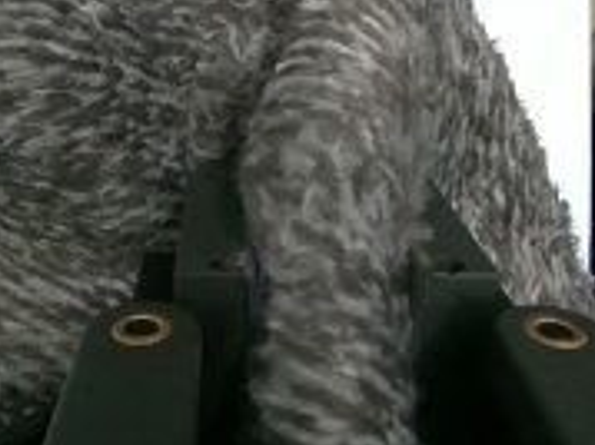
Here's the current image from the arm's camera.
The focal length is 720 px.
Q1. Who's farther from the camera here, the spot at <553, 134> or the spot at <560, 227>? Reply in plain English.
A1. Between the spot at <553, 134> and the spot at <560, 227>, the object deeper in the scene is the spot at <553, 134>.

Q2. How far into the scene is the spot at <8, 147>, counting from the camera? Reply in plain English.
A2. The range from the camera to the spot at <8, 147> is 8.5 cm.

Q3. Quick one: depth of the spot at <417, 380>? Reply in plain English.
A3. The spot at <417, 380> is at a depth of 7.6 cm.

